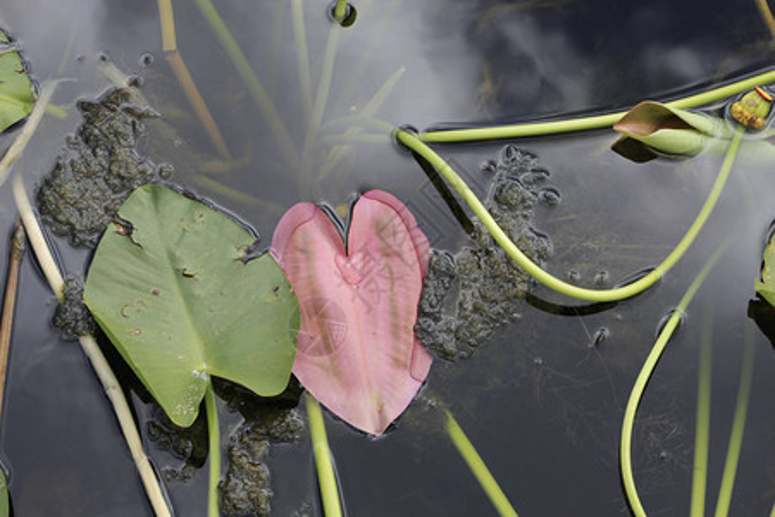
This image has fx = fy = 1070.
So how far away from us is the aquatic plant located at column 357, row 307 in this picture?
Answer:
Estimated at 0.835 meters.
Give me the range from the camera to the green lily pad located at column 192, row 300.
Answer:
0.802 meters or so.
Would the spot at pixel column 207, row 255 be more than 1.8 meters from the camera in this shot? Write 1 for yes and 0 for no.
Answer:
0
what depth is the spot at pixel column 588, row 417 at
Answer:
Approximately 0.833 meters.
